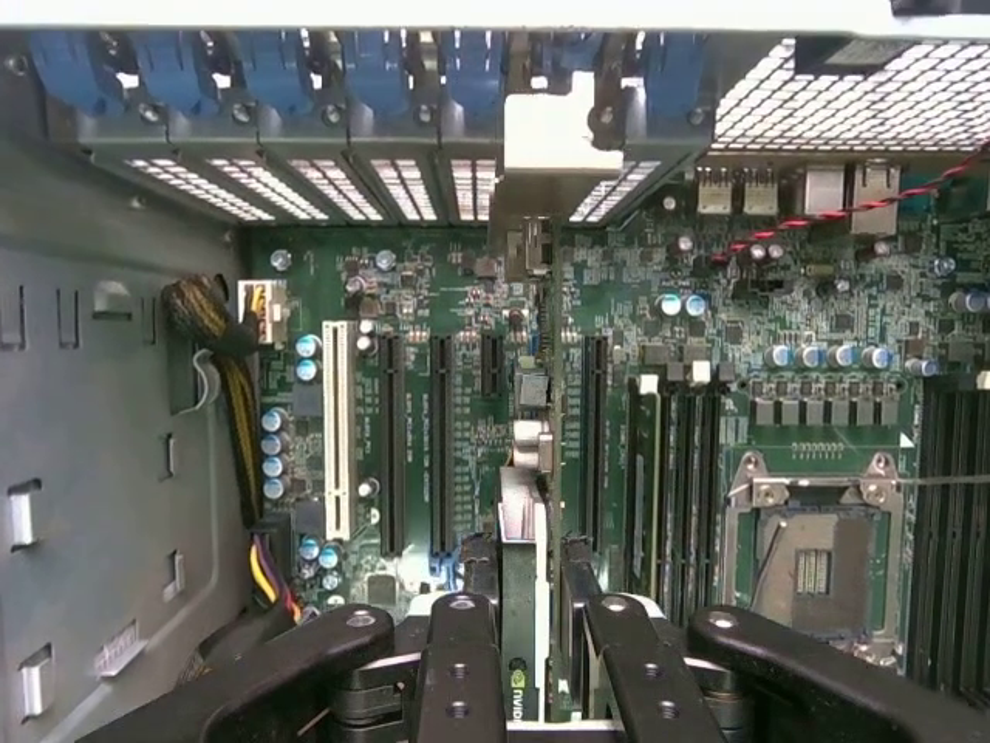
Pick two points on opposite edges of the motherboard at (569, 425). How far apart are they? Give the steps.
Physical size ≈ 27.1 cm
Edges: (263, 427), (923, 424)
Apparent size = √((923 − 263)² + (427 − 424)²) = 660 px
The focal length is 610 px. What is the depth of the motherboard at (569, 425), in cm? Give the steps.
Distance = focal length × physical size ÷ apparent size = 610 × 27.1 ÷ 660 = 25.0 cm
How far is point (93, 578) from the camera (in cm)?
15.3
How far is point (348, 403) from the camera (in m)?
0.236
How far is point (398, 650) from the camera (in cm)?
10.0
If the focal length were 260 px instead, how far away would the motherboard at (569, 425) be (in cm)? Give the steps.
Distance = focal length × physical size ÷ apparent size = 260 × 27.1 ÷ 660 = 10.7 cm
